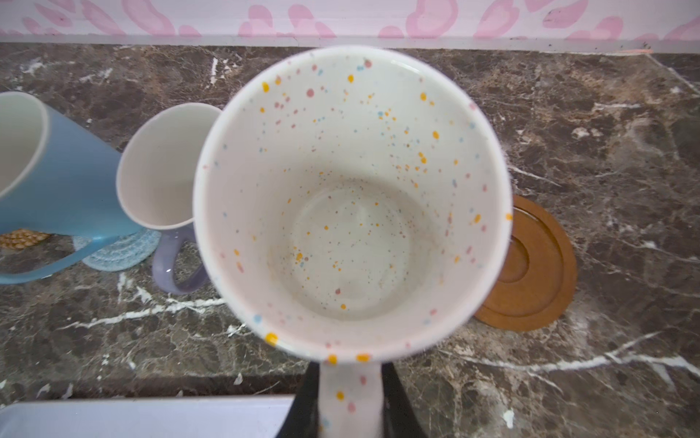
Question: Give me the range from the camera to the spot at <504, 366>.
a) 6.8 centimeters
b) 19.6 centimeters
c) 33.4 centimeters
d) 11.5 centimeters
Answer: b

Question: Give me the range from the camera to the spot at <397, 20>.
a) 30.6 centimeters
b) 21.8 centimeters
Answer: a

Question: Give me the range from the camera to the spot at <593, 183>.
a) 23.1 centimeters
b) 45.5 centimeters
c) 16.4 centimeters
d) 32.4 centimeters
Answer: a

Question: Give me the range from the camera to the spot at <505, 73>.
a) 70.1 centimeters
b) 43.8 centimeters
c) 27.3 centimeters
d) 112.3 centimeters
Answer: c

